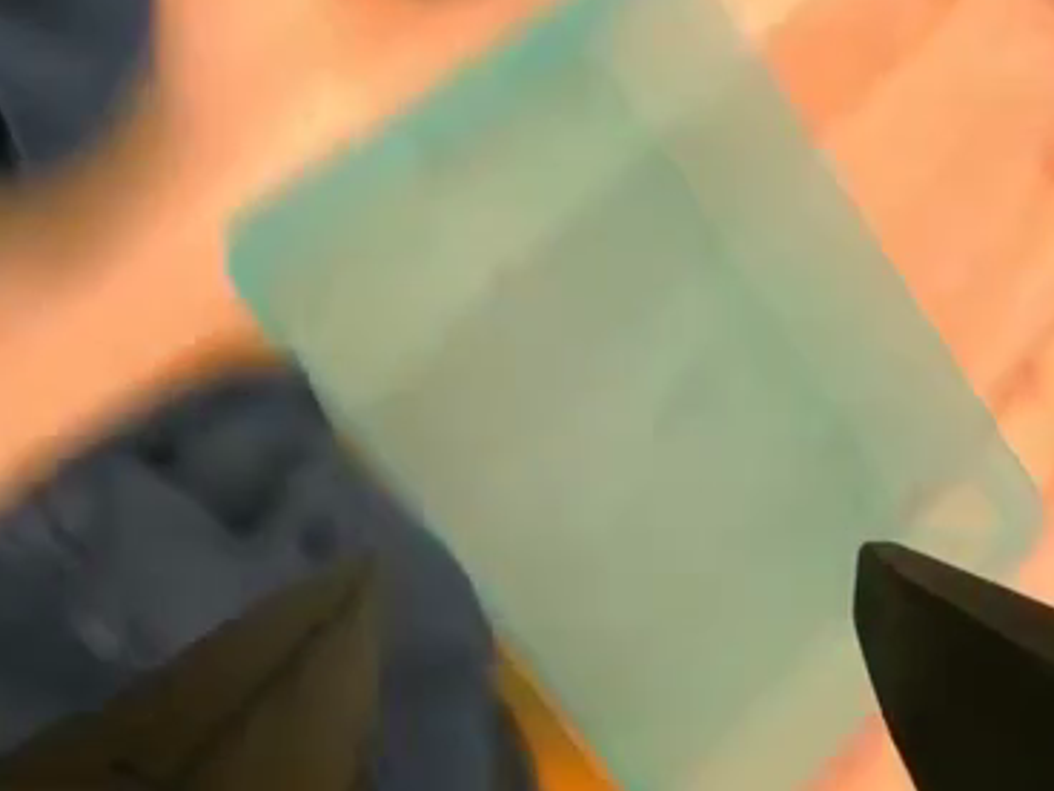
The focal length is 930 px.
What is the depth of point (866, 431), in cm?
39.8
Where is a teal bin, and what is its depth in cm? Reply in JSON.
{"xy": [631, 374], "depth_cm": 36.7}
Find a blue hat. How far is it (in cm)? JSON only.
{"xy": [115, 603], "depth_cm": 23.4}
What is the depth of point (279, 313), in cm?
33.0
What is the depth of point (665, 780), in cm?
36.7
